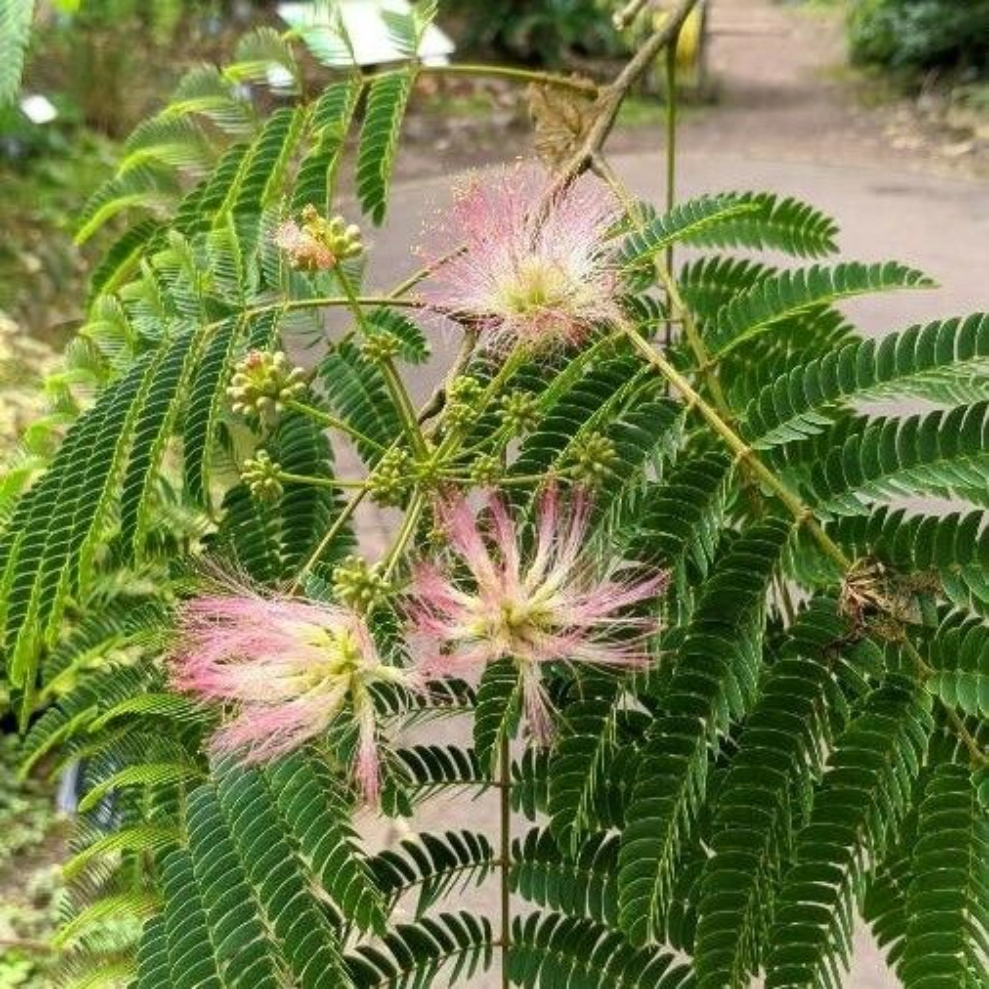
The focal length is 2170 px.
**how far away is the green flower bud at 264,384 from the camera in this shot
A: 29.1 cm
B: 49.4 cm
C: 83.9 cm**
B

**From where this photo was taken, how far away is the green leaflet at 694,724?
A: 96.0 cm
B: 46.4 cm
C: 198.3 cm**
B

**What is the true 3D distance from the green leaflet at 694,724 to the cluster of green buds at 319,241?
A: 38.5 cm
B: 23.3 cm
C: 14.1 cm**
C

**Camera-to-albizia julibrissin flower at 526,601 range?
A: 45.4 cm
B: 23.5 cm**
A

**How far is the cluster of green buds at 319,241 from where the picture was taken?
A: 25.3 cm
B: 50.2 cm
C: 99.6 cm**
B

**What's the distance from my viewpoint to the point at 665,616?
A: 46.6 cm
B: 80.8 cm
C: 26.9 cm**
A

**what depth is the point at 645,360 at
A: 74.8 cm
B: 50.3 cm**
B

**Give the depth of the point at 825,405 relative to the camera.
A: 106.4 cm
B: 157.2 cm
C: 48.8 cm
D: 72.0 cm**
C

